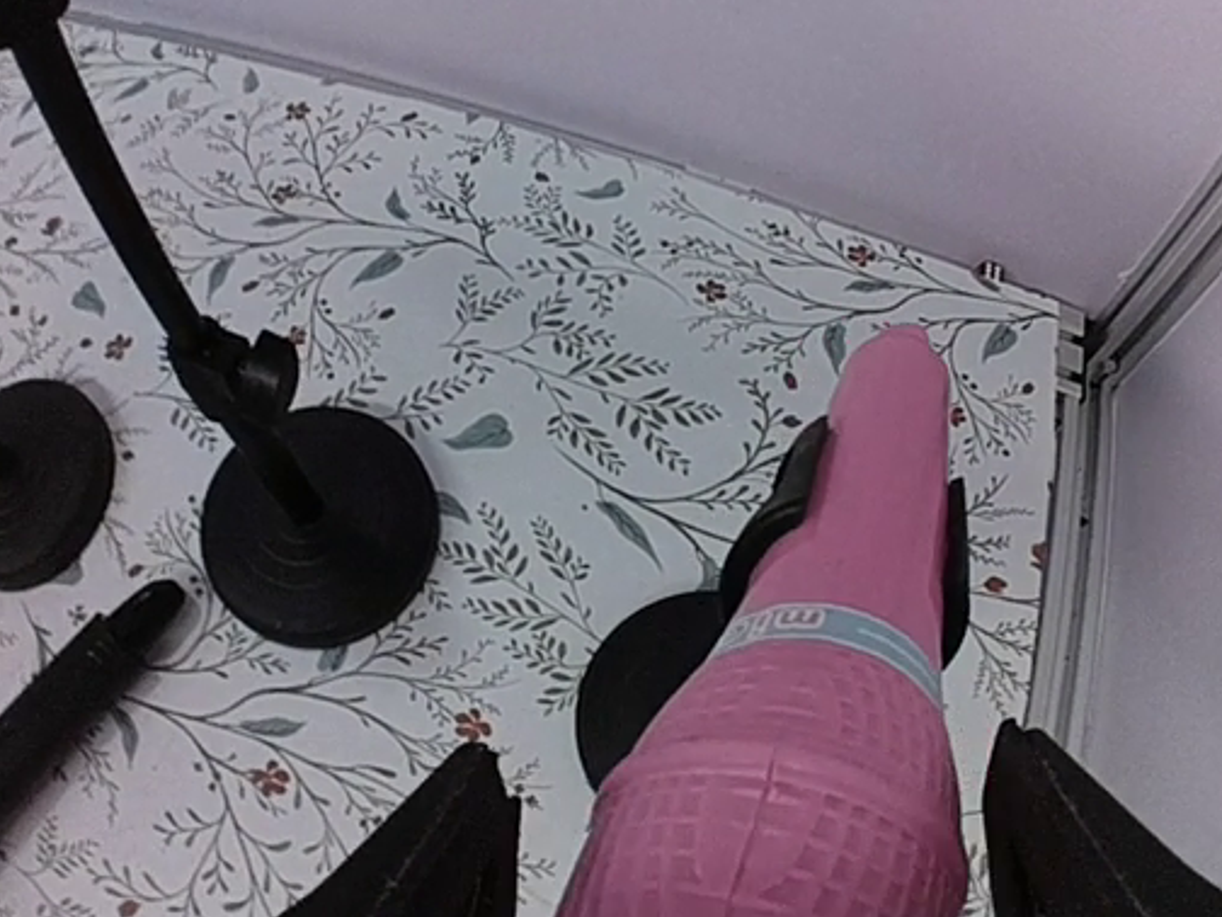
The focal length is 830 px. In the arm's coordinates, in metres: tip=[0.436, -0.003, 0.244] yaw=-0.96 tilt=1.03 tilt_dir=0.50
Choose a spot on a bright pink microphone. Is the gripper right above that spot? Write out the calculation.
Bright pink microphone: pixel (837, 634)
Where the gripper would land: (748, 781)
Error right in the picture ≈ 0.011 m
Error up in the picture ≈ 0.017 m
Picture right, in the arm's axes = (cos(yaw), sin(yaw)) = (cos(-0.96), sin(-0.96)) = (0.574, -0.819)
Picture up, in the arm's axes = (-sin(yaw), cos(yaw)) = (0.819, 0.574)
Move = error right × picture right + error up × picture up = 0.011 × (0.574, -0.819) + 0.017 × (0.819, 0.574) = (0.020, 0.001) m
Goal = tip + move = (0.436, -0.003) + (0.020, 0.001) = (0.456, -0.002) m
Length of the move = √(0.020² + 0.001²) = 0.02002 m
Lined up (within 0.02 m)? 0.02002 ≥ 0.02, so no
